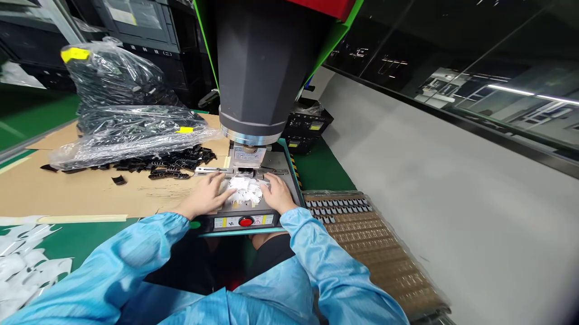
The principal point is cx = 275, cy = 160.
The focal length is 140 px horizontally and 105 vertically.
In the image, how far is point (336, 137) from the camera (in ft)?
7.58

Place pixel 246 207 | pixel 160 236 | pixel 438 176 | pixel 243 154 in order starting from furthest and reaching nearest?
pixel 438 176
pixel 246 207
pixel 243 154
pixel 160 236

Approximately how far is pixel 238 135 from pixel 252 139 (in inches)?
1.26

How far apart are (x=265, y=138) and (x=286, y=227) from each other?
315 millimetres

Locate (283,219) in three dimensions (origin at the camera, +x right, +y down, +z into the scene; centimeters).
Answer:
(2.1, 21.1, 39.1)

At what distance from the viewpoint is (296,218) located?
37.5cm

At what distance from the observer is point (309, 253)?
0.33 m

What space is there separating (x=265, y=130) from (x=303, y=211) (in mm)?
306

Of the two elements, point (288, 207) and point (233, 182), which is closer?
point (288, 207)

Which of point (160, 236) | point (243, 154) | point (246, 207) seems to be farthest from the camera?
point (246, 207)

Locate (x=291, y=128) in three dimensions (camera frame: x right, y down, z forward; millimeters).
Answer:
(159, -472, 1529)

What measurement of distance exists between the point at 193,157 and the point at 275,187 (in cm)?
33.4

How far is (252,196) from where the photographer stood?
0.47 meters

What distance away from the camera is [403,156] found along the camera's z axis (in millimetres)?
1509

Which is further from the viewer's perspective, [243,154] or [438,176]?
[438,176]

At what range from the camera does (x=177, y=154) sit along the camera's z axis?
52.2 cm

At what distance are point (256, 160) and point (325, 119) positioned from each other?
55.96 inches

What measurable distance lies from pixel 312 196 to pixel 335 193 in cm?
21.0

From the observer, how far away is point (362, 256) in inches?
49.23

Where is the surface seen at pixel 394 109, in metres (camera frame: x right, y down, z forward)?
(1.232, -0.725, 1.508)

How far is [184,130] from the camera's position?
0.55m

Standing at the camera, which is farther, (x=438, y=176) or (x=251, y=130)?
(x=438, y=176)

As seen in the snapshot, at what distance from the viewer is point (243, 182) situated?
19.42 inches
